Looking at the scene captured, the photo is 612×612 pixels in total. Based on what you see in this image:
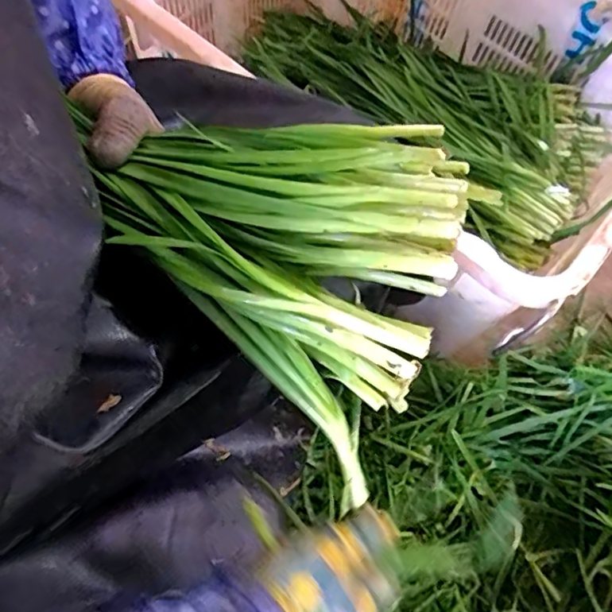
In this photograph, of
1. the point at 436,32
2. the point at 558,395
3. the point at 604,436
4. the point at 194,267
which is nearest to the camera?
the point at 194,267

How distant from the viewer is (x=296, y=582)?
28.4cm

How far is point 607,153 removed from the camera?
2.502 ft

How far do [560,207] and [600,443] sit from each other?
286 mm

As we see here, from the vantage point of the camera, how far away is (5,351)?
0.744 feet

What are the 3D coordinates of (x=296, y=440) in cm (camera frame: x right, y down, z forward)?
(-1.0, 13.9, 56.6)

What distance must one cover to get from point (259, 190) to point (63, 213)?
0.332 ft

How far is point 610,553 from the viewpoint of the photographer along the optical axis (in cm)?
60.6

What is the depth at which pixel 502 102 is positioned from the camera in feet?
2.487

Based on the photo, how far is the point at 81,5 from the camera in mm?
365

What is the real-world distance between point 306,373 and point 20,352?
155mm

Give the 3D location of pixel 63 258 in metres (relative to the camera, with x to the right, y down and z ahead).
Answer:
(-0.104, -0.020, 0.237)

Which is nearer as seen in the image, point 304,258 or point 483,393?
point 304,258

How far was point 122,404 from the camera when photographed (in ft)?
1.025

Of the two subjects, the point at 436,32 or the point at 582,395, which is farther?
the point at 436,32

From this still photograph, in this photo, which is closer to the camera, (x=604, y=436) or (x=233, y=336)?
(x=233, y=336)

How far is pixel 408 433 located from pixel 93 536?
466mm

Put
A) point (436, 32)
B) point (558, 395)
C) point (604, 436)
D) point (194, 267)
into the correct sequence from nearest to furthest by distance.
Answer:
1. point (194, 267)
2. point (604, 436)
3. point (558, 395)
4. point (436, 32)

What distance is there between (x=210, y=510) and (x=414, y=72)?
65.3cm

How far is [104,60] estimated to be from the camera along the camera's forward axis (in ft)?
1.234

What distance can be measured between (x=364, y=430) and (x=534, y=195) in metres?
0.364

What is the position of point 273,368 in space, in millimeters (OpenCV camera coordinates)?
(-19, 38, 333)

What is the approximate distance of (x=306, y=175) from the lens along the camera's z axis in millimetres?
294
